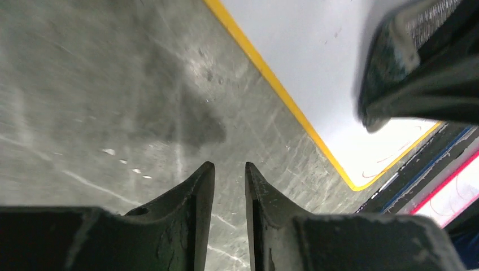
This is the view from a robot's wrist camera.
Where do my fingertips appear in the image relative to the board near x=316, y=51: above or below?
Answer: below
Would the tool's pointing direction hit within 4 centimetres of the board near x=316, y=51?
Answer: no
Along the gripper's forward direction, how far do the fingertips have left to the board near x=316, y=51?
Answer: about 2.3 inches
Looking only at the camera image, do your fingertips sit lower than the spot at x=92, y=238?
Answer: no
